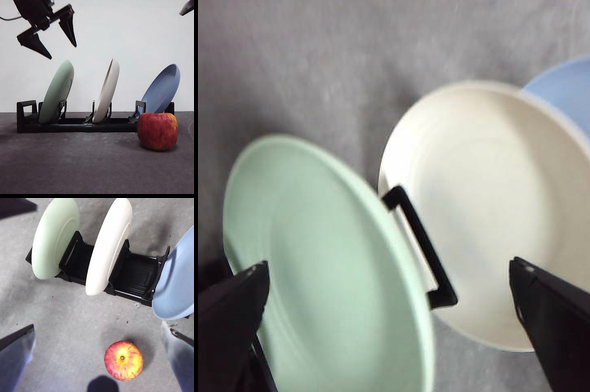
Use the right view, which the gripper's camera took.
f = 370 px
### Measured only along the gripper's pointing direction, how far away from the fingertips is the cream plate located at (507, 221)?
13.8 centimeters

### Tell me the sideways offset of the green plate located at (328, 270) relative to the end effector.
Left: 3.9 centimeters

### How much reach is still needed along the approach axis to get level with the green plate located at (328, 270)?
9.0 centimeters

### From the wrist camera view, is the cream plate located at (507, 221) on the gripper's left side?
No

